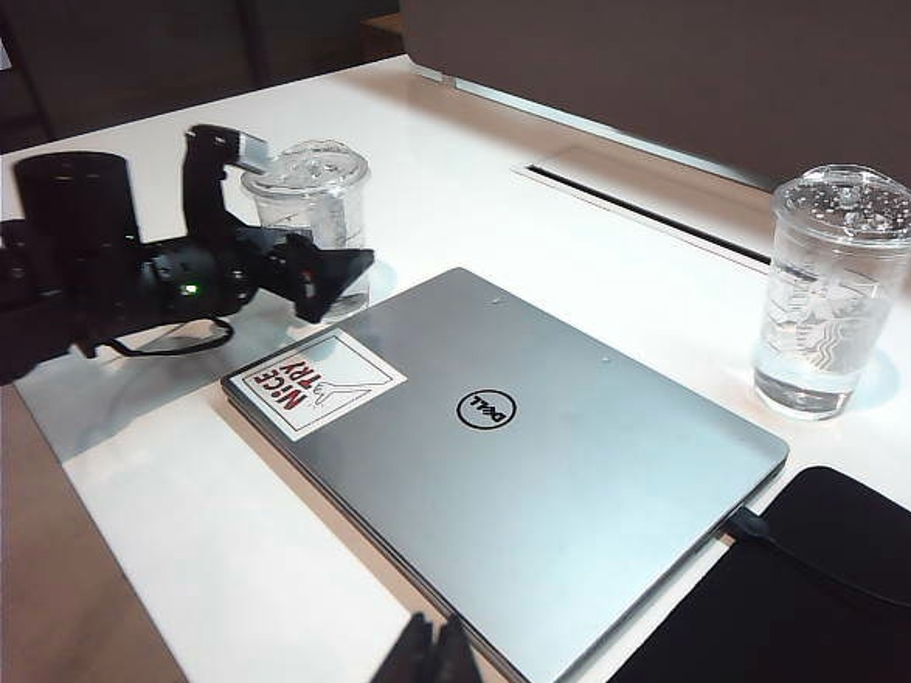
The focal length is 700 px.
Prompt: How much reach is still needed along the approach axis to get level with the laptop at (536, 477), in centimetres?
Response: 26.8 centimetres

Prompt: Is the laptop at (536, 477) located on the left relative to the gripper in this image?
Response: no

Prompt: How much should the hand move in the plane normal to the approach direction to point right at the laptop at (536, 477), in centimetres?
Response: 2.2 centimetres right / 19.6 centimetres down

